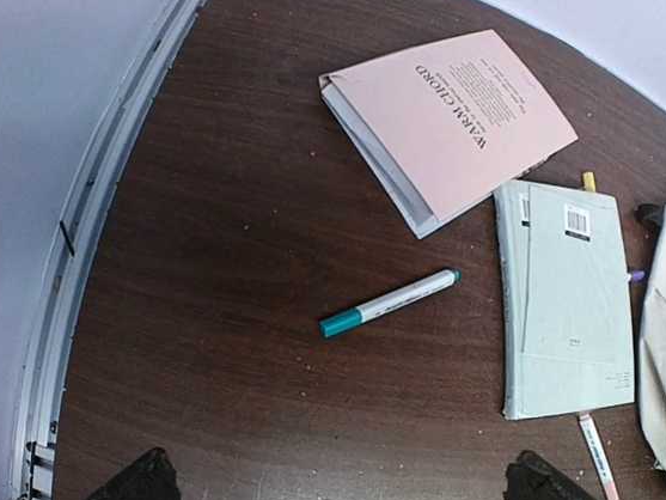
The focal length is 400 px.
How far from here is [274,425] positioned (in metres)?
0.267

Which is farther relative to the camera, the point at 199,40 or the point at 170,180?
the point at 199,40

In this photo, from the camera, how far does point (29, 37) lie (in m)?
0.199

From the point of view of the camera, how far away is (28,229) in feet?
0.866

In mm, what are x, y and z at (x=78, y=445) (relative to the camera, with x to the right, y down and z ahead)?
(-189, 141, 231)

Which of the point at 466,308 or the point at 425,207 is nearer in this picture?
the point at 425,207

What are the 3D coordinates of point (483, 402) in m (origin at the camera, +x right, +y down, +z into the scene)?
(0.127, 0.127, 0.305)

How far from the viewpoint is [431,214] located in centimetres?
30.5

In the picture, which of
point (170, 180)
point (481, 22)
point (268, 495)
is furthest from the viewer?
point (481, 22)

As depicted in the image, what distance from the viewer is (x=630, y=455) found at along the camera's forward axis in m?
0.323

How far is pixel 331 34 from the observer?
0.380 meters

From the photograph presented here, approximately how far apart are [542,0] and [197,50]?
47.4 centimetres

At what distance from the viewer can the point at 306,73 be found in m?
0.357

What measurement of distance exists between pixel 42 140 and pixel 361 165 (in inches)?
10.63

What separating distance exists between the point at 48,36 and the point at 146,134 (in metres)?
0.120

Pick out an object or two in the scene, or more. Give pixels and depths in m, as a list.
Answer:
- grey-green notebook (567, 300): 0.320 m
- teal marker (388, 304): 0.301 m
- pink book (453, 115): 0.327 m

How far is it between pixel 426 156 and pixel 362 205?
0.216 feet

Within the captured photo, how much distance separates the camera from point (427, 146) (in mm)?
311
